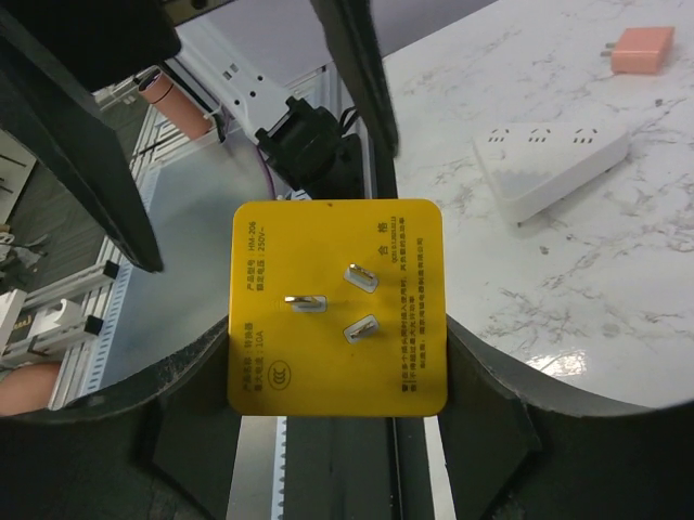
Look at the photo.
From where this photo was taken, how far away is the point at (561, 104), in inches? 18.5 inches
What depth does the camera see the point at (669, 92) at, in inches? 16.3 inches
Find out if the point at (310, 114) is farther than 7 inches from the camera
(Y/N) Y
